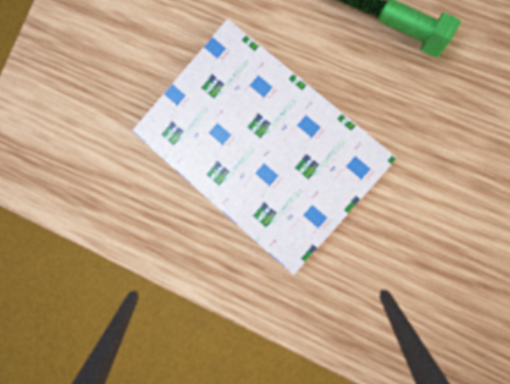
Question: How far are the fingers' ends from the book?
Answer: Looks like 19.8cm.

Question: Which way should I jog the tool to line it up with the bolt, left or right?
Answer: The bolt? right.

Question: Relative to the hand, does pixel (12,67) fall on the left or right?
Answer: Should be left.

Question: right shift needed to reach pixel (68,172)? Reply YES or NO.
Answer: NO

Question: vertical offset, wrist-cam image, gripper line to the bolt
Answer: Target offset 9.9cm up.

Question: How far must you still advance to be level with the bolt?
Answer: 23.2cm.

